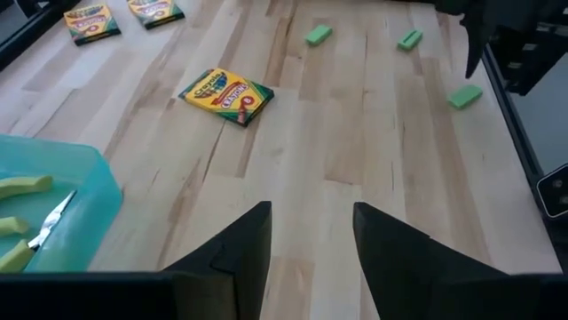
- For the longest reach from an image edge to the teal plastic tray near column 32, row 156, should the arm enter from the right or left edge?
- right
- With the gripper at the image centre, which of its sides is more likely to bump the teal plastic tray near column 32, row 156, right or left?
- left
